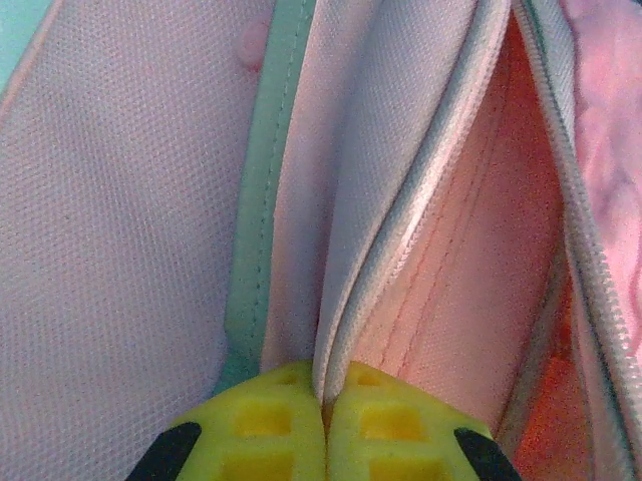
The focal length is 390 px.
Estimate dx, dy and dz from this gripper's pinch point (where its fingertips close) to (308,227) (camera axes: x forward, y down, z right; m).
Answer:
(0.001, -0.037, -0.004)

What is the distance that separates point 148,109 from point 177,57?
0.02m

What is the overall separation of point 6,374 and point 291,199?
91 mm

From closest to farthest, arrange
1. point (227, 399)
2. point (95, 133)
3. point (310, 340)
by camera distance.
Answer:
1. point (227, 399)
2. point (310, 340)
3. point (95, 133)

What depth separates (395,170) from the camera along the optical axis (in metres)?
0.08

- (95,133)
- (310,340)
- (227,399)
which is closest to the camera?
(227,399)

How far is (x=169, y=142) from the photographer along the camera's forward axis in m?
0.11

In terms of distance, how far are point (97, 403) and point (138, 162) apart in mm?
68

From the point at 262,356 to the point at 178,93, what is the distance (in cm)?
8.0

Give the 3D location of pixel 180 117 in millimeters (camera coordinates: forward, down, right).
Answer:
(115, -36, -42)

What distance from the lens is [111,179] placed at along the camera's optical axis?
0.380ft

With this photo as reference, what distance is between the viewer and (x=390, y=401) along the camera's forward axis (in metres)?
0.07

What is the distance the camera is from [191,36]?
0.12 m

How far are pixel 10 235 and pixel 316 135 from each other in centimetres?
9.6

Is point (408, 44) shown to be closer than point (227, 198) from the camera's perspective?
Yes

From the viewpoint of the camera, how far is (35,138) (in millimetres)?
122

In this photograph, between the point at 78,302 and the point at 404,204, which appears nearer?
the point at 404,204

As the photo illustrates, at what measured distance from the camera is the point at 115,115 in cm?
11.8

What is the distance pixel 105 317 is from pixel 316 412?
0.244 ft

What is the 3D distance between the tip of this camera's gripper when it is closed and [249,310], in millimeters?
26

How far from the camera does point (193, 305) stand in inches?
4.29

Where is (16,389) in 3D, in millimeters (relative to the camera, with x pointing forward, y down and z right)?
(104, 40, -82)

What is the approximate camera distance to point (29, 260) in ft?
0.37

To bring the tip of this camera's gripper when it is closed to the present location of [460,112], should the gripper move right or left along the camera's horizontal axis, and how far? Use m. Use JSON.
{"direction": "right", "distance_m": 0.027}

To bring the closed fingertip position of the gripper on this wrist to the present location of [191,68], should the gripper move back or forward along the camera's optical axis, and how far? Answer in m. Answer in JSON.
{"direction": "forward", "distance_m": 0.024}

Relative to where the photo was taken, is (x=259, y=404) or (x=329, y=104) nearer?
(x=259, y=404)

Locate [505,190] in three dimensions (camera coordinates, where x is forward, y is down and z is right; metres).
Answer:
(0.111, -0.014, 0.053)
